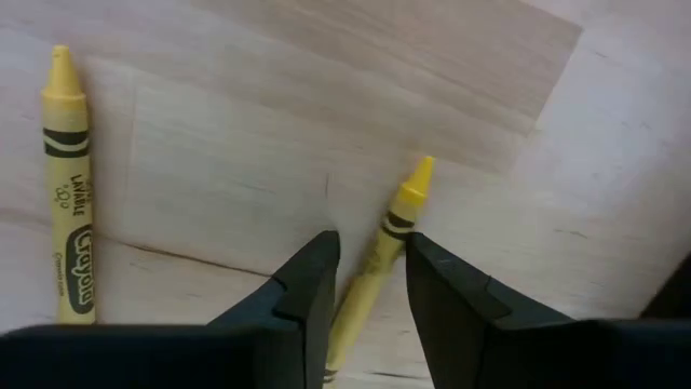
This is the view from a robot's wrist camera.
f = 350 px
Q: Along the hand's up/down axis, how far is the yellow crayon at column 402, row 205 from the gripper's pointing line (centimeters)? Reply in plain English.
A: Moving 1.8 cm up aligns it.
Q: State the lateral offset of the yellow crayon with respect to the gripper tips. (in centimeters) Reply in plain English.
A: Should be 0.6 cm to the right.
